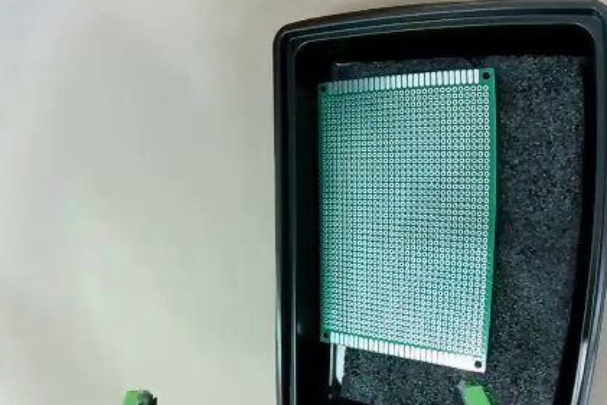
The side of the image the black tray at (x=519, y=25) must move toward to reach the pale green dotted PCB at (x=407, y=140) is the left.
The way the black tray at (x=519, y=25) must go, vertically in the frame, to land at the pale green dotted PCB at (x=407, y=140) is down.
